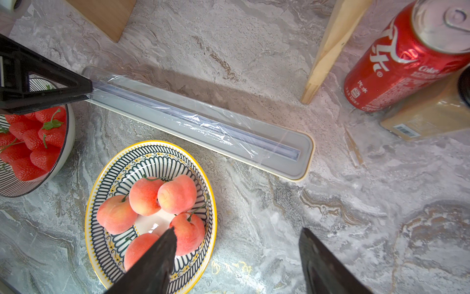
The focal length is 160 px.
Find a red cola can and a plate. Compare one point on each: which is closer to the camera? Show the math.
Red cola can: at (407, 56), depth: about 13.5 cm
Plate: at (211, 203), depth: about 22.0 cm
Depths: 13.5 < 22.0
Closer: red cola can
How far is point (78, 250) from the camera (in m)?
0.287
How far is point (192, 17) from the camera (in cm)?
30.9
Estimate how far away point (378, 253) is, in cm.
20.4
